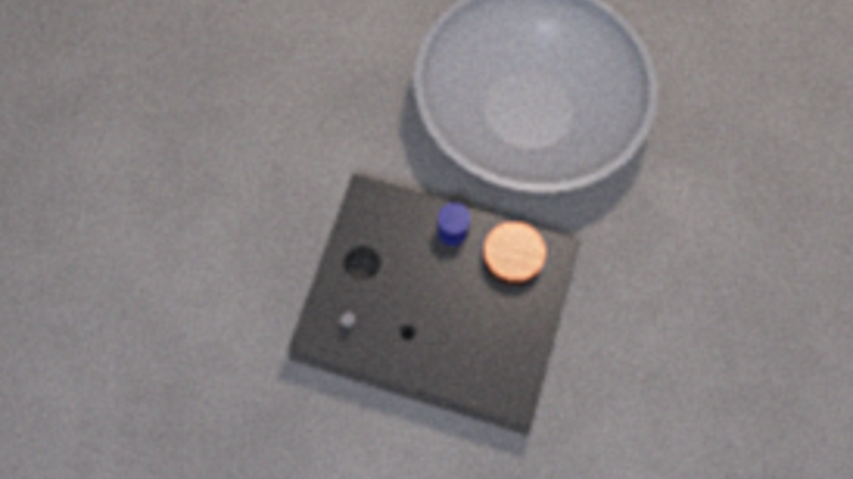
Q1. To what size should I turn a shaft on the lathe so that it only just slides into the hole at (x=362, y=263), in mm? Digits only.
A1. 20

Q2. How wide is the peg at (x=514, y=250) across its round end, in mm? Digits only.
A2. 32

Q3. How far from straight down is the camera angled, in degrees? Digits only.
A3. 21

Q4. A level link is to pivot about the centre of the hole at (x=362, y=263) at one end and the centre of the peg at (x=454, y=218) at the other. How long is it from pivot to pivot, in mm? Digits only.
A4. 53

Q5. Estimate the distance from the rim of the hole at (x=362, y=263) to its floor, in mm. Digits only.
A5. 18

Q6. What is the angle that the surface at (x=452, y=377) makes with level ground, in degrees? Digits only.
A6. 0

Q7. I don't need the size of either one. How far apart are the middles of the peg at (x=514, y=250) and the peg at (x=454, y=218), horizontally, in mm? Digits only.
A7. 36

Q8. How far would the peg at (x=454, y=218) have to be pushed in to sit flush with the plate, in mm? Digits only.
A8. 19

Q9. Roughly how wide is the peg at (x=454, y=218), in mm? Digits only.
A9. 17

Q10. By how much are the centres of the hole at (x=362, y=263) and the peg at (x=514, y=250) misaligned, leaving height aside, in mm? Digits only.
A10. 82

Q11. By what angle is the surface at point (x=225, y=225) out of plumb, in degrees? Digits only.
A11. 90

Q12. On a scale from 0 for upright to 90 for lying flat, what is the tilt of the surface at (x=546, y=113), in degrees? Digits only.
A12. 90

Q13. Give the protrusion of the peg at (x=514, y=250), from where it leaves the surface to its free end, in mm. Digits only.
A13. 12

